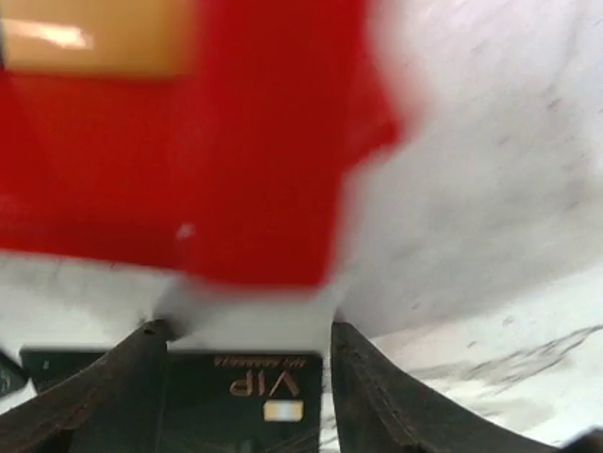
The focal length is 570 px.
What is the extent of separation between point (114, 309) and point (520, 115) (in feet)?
0.346

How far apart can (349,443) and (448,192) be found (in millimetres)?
57

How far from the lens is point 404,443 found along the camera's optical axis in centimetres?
7.2

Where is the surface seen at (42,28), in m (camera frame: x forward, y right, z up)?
(0.093, -0.043, 0.033)

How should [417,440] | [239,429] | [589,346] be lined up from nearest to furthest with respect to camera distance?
1. [417,440]
2. [589,346]
3. [239,429]

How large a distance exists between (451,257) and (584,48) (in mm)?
51

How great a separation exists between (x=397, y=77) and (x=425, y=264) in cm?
4.7

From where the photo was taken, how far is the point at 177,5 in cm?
9.1

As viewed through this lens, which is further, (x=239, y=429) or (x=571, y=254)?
(x=239, y=429)

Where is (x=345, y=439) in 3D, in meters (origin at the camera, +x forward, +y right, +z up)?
(0.122, 0.010, -0.047)

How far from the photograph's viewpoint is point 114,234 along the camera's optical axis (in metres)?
0.084

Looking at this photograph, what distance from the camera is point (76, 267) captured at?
0.446 ft

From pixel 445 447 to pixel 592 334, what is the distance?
0.097 metres

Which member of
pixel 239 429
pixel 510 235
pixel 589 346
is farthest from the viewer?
pixel 239 429

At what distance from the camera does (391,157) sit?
0.392 ft

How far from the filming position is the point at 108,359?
0.114 m

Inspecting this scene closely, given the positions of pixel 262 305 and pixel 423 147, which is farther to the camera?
pixel 262 305

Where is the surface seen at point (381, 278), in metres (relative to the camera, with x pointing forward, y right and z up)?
(0.138, 0.019, -0.013)

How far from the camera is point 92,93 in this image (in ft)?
0.313

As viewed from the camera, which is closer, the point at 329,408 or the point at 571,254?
the point at 571,254

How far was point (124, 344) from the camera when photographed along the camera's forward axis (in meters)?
0.126

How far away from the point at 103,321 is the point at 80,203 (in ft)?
0.243

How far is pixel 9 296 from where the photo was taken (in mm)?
142
